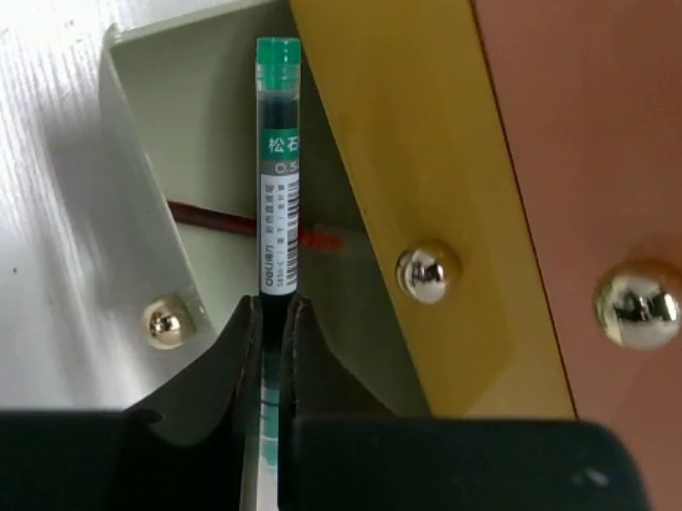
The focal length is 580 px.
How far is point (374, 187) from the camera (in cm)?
21.7
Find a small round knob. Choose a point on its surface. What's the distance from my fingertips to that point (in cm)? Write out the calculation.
Where the fingertips would meet: pixel (278, 310), depth ≈ 14.9 cm
Small round knob: pixel (643, 297), depth ≈ 13.9 cm
Forward = object depth - fingertip depth = 13.9 - 14.9 = -1.0 cm
Right of the fingertips ≈ 8.9 cm
Down from the fingertips ≈ -0.4 cm
Distance = sqrt(forward^2 + right^2 + down^2) = sqrt((-1.0)^2 + 8.9^2 + (-0.4)^2) = 9.0 cm
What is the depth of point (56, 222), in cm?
26.6
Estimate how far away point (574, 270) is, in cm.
16.3
